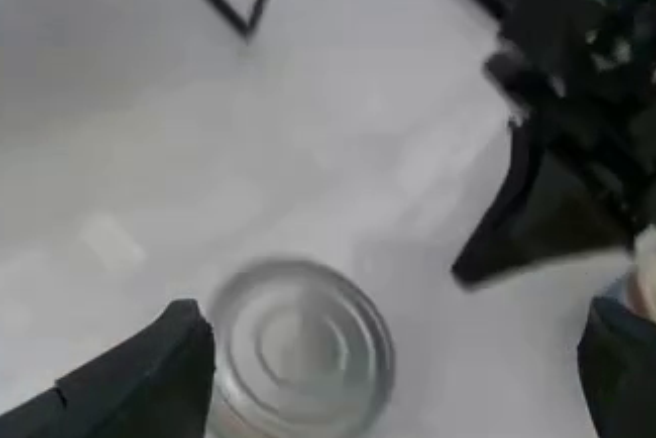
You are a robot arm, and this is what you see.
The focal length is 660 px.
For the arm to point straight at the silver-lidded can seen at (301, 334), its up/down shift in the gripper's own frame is 4in down.
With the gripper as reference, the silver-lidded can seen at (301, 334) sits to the left.
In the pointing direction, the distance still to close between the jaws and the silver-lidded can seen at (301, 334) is 8in.
